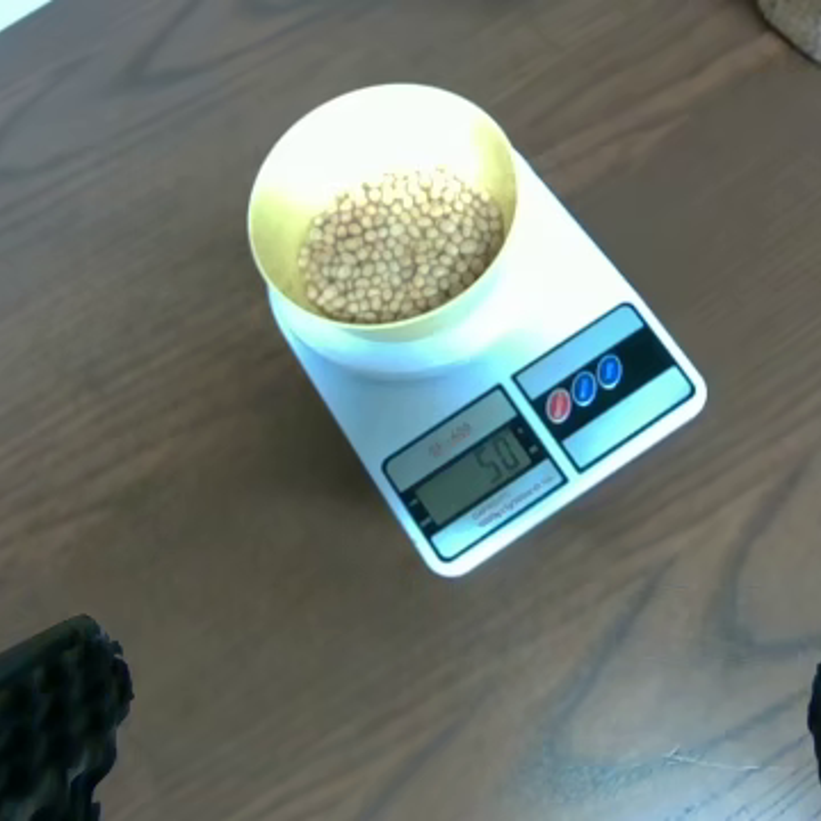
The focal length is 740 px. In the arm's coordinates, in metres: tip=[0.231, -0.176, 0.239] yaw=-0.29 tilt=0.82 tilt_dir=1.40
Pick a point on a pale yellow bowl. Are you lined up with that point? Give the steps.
Pale yellow bowl: pixel (386, 128)
Where the gripper would land, going straight down: (538, 684)
Gap right in the picture ≈ -0.064 m
Gap up in the picture ≈ 0.241 m
Picture right, in the arm's axes = (cos(yaw), sin(yaw)) = (cos(-0.29), sin(-0.29)) = (0.958, -0.286)
Picture up, in the arm's axes = (-sin(yaw), cos(yaw)) = (0.286, 0.958)
Move = gap right × picture right + gap up × picture up = -0.064 × (0.958, -0.286) + 0.241 × (0.286, 0.958) = (0.008, 0.249) m
Target = tip + move = (0.231, -0.176) + (0.008, 0.249) = (0.239, 0.073) m
Distance to move = √(0.008² + 0.249²) = 0.249 m
Lined up (within 0.02 m)? 0.249 ≥ 0.02, so no
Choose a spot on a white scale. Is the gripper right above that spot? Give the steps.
White scale: pixel (493, 436)
Where the gripper would land, going straight down: (538, 684)
Gap right in the picture ≈ -0.018 m
Gap up in the picture ≈ 0.106 m
Picture right, in the arm's axes = (cos(yaw), sin(yaw)) = (cos(-0.29), sin(-0.29)) = (0.958, -0.286)
Picture up, in the arm's axes = (-sin(yaw), cos(yaw)) = (0.286, 0.958)
Move = gap right × picture right + gap up × picture up = -0.018 × (0.958, -0.286) + 0.106 × (0.286, 0.958) = (0.013, 0.107) m
Target = tip + move = (0.231, -0.176) + (0.013, 0.107) = (0.244, -0.069) m
Distance to move = √(0.013² + 0.107²) = 0.108 m
Lined up (within 0.02 m)? 0.108 ≥ 0.02, so no
